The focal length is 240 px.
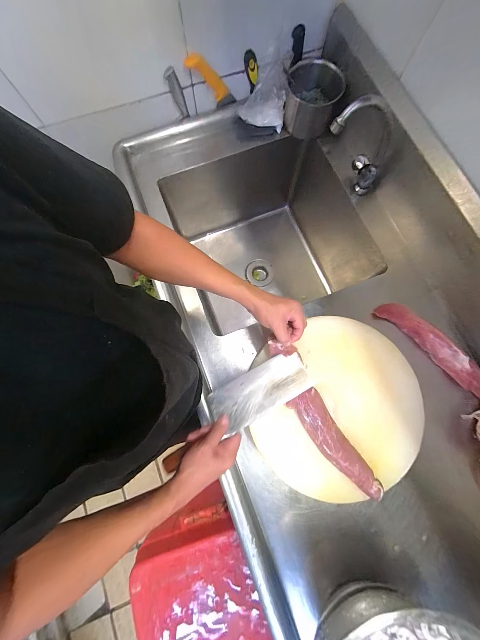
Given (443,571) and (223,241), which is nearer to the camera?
(443,571)

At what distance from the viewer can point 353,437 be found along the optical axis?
0.482m

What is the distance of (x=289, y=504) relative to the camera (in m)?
0.522

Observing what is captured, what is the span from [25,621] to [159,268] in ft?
1.420

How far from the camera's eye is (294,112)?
667mm

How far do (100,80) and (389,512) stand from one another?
1150 millimetres

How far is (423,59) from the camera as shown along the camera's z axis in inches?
20.33

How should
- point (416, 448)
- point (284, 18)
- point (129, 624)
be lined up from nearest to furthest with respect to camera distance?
point (416, 448) → point (284, 18) → point (129, 624)

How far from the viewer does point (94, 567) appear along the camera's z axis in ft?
0.966

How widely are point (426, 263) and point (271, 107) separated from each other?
611mm

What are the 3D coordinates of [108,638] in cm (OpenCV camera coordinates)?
(-60.8, 147.6, 109.9)

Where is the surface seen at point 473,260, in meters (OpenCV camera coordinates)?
(0.552, -0.141, 0.560)

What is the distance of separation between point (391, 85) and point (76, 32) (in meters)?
0.681

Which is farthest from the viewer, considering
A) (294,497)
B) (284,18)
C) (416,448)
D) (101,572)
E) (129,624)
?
(129,624)

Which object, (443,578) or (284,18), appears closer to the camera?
(443,578)

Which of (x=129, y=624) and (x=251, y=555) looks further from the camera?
(x=129, y=624)

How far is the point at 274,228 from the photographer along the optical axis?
1.083 meters

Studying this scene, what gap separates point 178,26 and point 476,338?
102.5 cm

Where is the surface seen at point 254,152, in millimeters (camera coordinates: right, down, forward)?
(44, -519, 733)

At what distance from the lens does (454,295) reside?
601 mm

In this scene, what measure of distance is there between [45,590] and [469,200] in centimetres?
90.4

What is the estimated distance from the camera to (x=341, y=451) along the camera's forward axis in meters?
0.447

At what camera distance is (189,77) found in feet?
1.971
